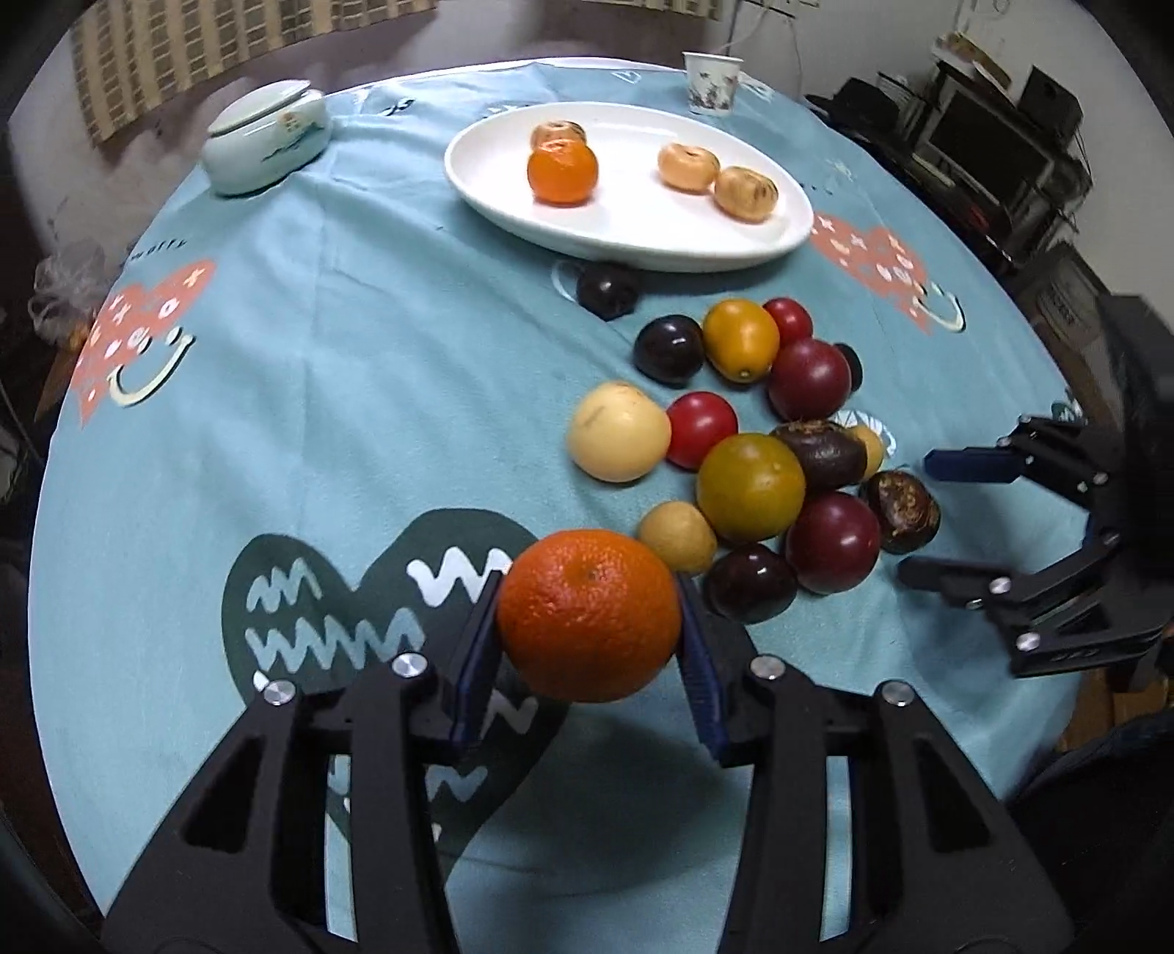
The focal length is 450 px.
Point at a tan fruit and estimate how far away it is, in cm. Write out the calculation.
Pixel: (674, 528)
Edge pixels: (651, 509), (711, 564)
Apparent size = √((711 - 651)² + (564 - 509)²) = 81 px
Physical size ≈ 2.9 cm
Depth = focal length · physical size / apparent size = 450 · 2.9 / 81 = 16.1 cm
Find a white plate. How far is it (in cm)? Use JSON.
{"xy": [633, 220], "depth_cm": 25.5}
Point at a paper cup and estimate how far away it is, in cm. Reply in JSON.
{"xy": [706, 97], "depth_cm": 38.8}
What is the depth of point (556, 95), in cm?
38.4
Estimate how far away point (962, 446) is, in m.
0.214
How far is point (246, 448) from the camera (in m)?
0.161
